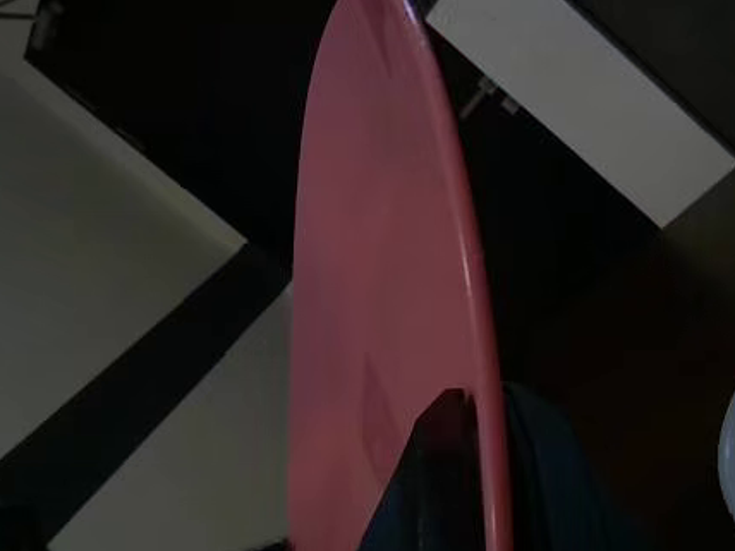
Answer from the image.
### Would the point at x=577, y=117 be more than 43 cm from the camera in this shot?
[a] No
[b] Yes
b

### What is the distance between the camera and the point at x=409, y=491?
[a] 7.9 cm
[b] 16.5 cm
a

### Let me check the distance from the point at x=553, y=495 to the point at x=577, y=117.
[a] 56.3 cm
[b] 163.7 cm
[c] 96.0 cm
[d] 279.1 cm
c

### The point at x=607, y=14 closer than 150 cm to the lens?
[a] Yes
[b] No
a

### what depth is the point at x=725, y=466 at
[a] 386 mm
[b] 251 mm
b

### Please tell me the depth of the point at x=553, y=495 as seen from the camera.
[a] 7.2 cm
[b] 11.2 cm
a

